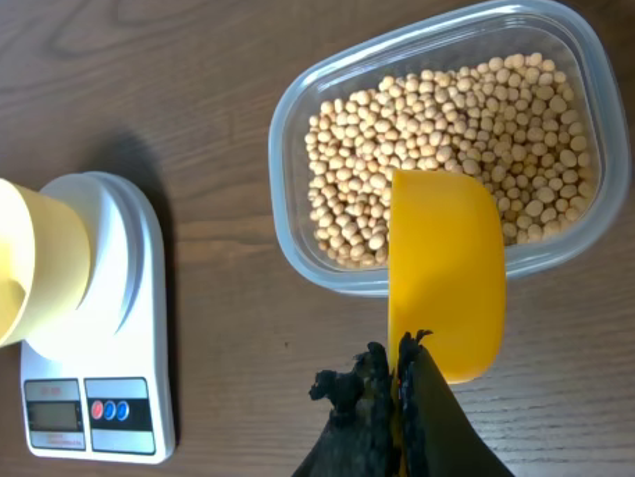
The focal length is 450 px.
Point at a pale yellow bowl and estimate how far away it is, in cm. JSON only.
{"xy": [15, 252], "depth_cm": 35.2}
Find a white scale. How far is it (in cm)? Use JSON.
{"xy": [96, 398], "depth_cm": 33.5}
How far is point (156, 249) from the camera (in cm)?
33.5
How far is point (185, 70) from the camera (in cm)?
36.8
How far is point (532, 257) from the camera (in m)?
0.178
